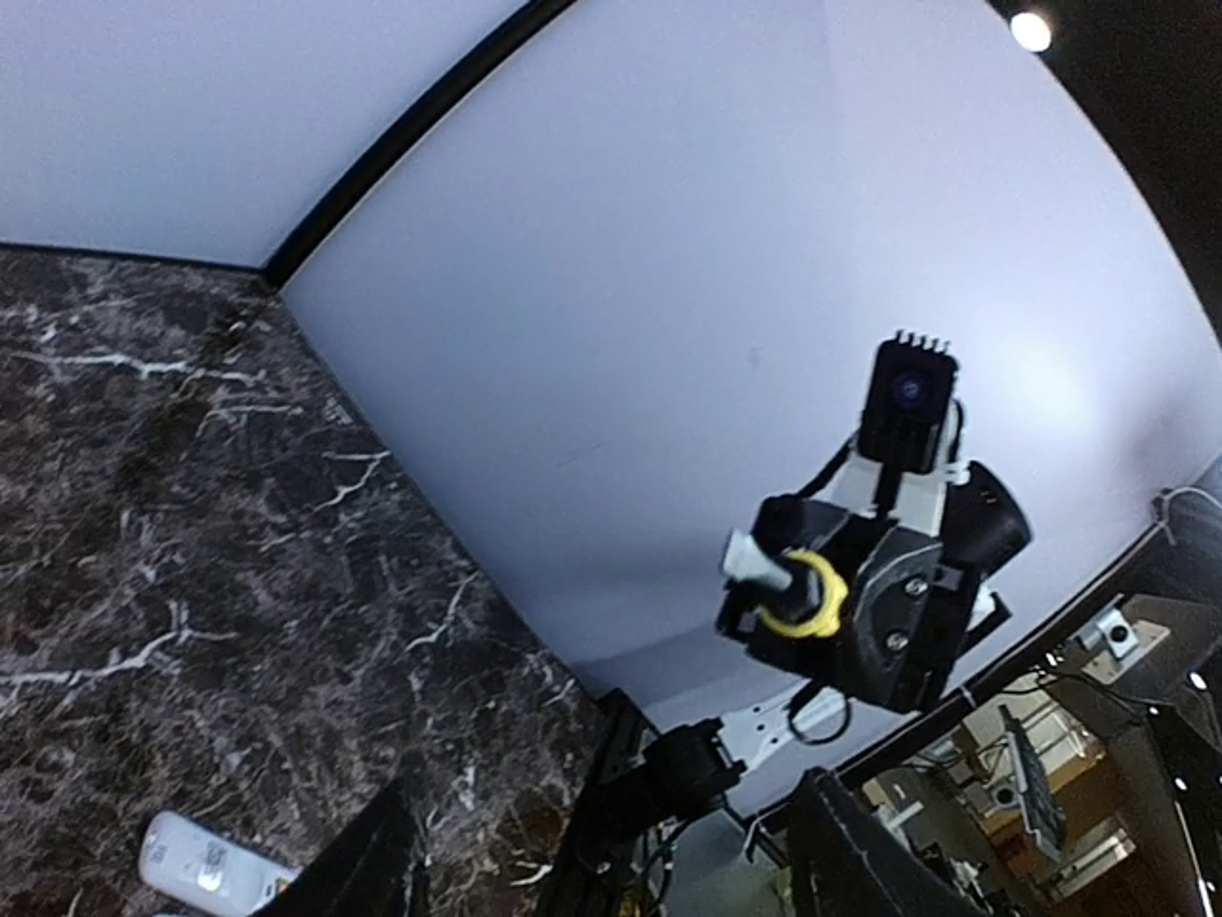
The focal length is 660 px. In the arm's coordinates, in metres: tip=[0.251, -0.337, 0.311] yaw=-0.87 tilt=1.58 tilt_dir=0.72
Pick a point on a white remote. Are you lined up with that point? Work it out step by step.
White remote: pixel (210, 874)
Going straight down, the gripper lands: below the picture
Error right in the picture ~ 0.023 m
Error up in the picture ~ 0.084 m
Picture right, in the arm's axes = (cos(yaw), sin(yaw)) = (cos(-0.87), sin(-0.87)) = (0.645, -0.764)
Picture up, in the arm's axes = (-sin(yaw), cos(yaw)) = (0.764, 0.645)
Move = error right * picture right + error up * picture up = 0.023 * (0.645, -0.764) + 0.084 * (0.764, 0.645) = (0.079, 0.037) m
New position = tip + move = (0.251, -0.337) + (0.079, 0.037) = (0.330, -0.300) m
Length of the move = sqrt(0.079**2 + 0.037**2) = 0.087 m
Lined up (within 0.02 m)? 0.087 >= 0.02, so no
